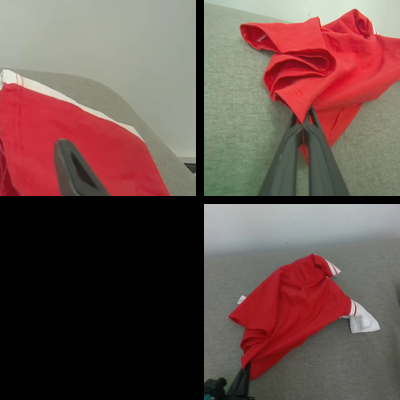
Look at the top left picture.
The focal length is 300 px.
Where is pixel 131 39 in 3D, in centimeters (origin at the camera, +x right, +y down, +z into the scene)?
(5.8, -10.9, 63.7)

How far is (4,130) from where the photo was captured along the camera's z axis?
192 millimetres

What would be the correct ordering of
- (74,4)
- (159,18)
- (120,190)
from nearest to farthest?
(120,190)
(74,4)
(159,18)

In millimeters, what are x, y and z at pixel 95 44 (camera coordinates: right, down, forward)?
(-9, -102, 611)

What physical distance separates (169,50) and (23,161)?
1.822ft

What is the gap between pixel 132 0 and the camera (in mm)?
600

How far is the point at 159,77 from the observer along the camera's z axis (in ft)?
2.313

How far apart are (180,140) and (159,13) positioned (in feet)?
1.098

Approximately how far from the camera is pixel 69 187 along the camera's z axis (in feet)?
0.296

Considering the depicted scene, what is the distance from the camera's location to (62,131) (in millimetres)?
224

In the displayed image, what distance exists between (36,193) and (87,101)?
27.3 cm

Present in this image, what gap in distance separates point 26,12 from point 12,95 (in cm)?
34.9

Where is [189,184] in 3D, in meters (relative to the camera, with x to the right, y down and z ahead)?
(0.090, 0.088, 0.329)

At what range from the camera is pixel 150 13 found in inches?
24.64

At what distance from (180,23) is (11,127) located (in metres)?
0.532

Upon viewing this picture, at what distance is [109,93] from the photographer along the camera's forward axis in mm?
482

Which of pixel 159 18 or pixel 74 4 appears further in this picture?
pixel 159 18

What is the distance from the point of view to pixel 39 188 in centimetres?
15.9

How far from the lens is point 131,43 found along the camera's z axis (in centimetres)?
64.1

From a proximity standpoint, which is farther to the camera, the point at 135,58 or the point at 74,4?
the point at 135,58

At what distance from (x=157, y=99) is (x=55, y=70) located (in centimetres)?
25.3

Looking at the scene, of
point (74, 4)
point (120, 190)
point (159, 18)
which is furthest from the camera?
point (159, 18)
